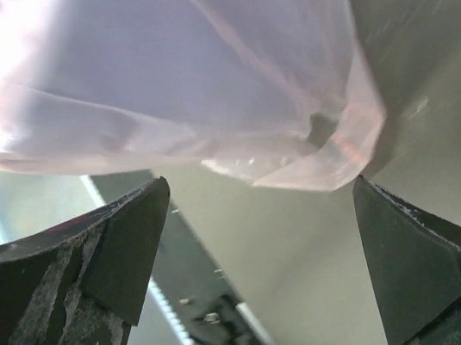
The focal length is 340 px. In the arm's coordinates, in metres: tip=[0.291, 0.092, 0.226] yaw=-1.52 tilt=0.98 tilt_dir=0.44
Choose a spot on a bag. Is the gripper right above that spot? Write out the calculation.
Bag: pixel (151, 50)
Spot straight below the gripper: (365, 162)
Gap right in the image ≈ -0.053 m
Gap up in the image ≈ 0.065 m
Image right, in the arm's axes = (cos(yaw), sin(yaw)) = (cos(-1.52), sin(-1.52)) = (0.051, -0.999)
Image up, in the arm's axes = (-sin(yaw), cos(yaw)) = (0.999, 0.051)
Move = gap right × image right + gap up × image up = -0.053 × (0.051, -0.999) + 0.065 × (0.999, 0.051) = (0.062, 0.056) m
Goal = tip + move = (0.291, 0.092) + (0.062, 0.056) = (0.353, 0.148) m
Length of the move = √(0.062² + 0.056²) = 0.084 m
Lined up (within 0.02 m)? 0.084 ≥ 0.02, so no
